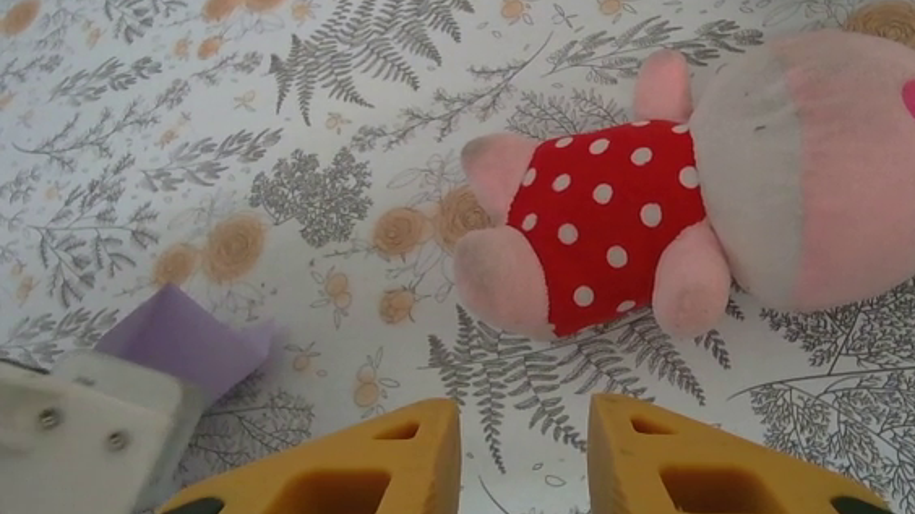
### Placing a thin print of this photo face up on a lightbox and looking down, which side would the pink toy appear on: right or left?
right

### Seen from the camera, to align the gripper with the pink toy, should I move the pink toy right or left?
left

